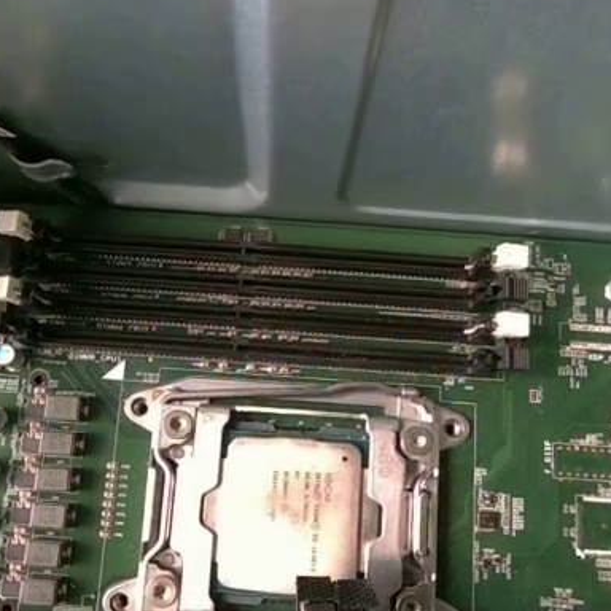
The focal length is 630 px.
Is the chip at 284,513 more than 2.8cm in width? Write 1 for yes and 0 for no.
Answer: 1
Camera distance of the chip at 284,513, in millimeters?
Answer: 176mm.
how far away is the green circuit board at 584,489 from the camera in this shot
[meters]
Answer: 0.186m.
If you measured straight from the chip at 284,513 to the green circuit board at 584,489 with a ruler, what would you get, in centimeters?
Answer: 9.0cm.
